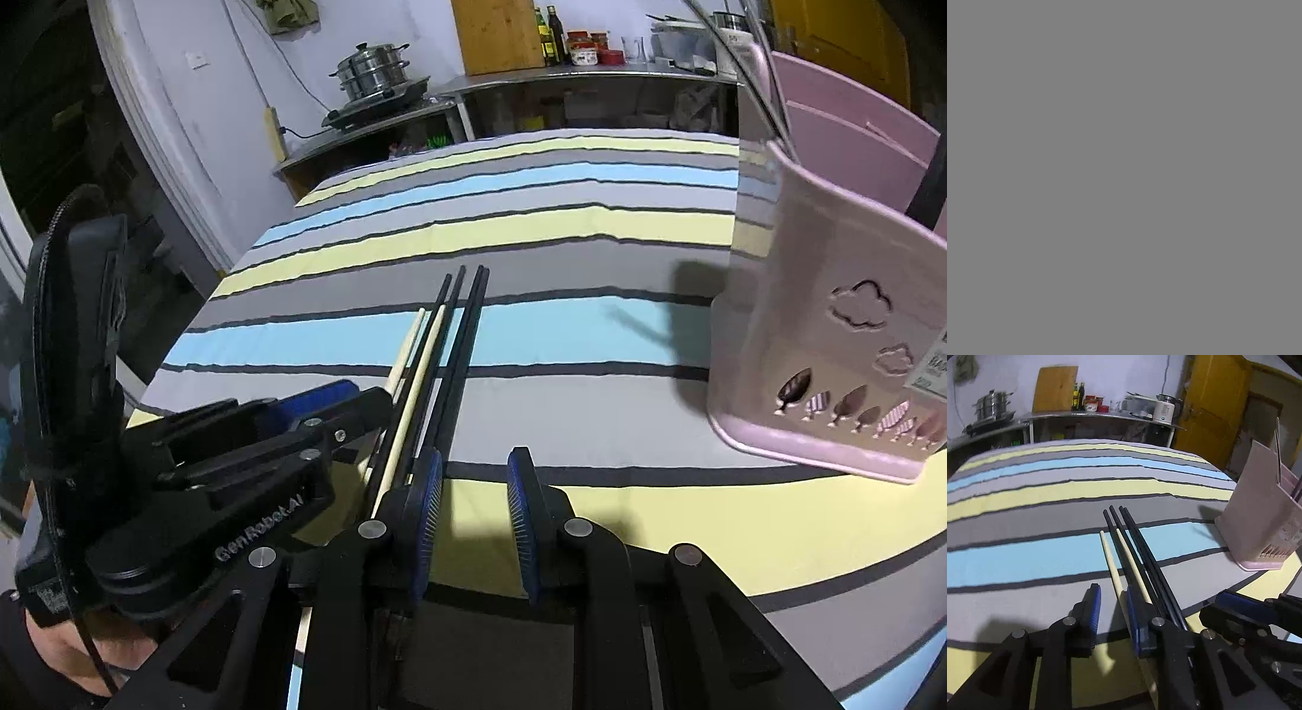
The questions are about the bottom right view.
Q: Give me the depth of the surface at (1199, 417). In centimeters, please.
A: Around 112.8 centimeters.
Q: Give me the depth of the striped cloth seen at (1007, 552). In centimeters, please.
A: Around 13.0 centimeters.
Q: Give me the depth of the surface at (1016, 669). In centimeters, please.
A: Around 3.6 centimeters.
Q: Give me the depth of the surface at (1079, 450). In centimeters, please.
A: Around 33.2 centimeters.
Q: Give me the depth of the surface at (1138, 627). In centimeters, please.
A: Around 7.3 centimeters.
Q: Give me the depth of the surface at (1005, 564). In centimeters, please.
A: Around 12.1 centimeters.
